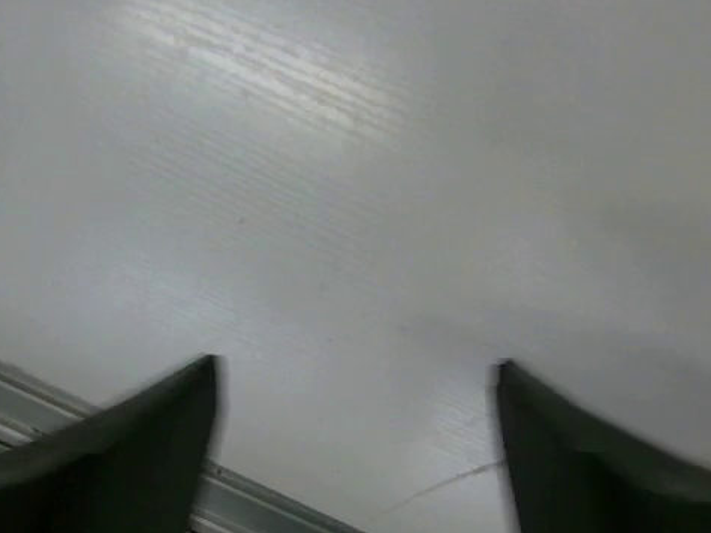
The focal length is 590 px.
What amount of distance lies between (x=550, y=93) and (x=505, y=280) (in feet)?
0.294

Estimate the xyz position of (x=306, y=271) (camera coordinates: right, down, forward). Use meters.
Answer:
(-0.025, 0.003, 0.305)

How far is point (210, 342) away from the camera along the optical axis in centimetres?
32.2

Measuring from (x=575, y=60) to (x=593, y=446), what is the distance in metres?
0.226

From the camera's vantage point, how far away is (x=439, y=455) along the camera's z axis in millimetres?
308

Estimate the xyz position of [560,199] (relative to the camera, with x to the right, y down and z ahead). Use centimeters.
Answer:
(9.7, -3.1, 27.6)

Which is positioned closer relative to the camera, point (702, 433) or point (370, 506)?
point (702, 433)

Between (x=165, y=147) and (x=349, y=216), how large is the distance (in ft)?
0.335

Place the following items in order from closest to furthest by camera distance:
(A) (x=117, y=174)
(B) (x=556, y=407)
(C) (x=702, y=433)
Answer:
(B) (x=556, y=407), (C) (x=702, y=433), (A) (x=117, y=174)

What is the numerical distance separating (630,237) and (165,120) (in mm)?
237

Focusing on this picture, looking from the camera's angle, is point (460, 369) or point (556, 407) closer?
point (556, 407)

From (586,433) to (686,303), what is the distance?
0.218 meters

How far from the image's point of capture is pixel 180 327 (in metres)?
0.323

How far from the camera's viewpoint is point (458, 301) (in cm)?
29.3

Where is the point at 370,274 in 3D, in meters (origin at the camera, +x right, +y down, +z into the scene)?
(0.008, 0.004, 0.299)

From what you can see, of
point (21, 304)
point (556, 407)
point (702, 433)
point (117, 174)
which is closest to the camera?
point (556, 407)

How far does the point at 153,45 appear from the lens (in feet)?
0.986

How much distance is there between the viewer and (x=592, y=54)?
0.865ft

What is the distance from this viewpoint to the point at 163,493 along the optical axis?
111 millimetres

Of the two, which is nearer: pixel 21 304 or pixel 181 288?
pixel 181 288

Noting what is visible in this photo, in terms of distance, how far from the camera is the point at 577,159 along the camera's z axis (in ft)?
0.892

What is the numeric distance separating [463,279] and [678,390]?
0.392ft

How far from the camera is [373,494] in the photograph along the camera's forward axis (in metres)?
0.319
